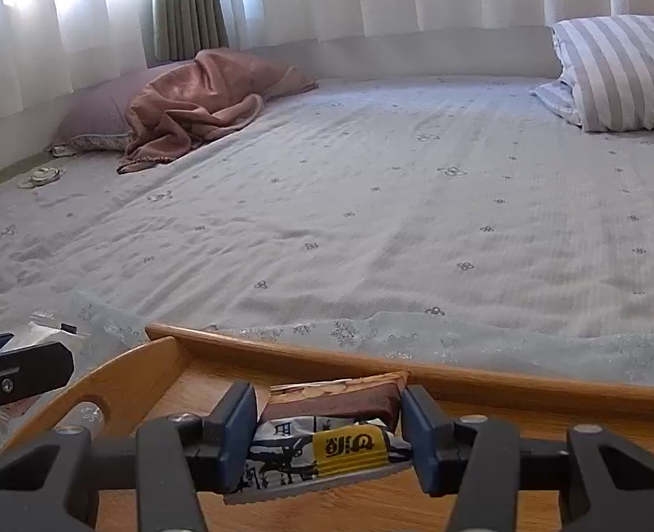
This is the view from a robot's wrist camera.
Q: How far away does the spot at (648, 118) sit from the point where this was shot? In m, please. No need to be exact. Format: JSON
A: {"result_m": 0.76}
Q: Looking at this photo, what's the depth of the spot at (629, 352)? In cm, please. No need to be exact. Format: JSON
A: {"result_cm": 29}
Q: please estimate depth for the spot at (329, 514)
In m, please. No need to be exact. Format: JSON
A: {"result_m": 0.22}
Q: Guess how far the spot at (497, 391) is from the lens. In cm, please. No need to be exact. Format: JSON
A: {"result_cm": 27}
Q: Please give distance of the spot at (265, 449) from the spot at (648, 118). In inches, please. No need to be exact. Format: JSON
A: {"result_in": 36}
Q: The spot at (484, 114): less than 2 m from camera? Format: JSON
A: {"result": true}
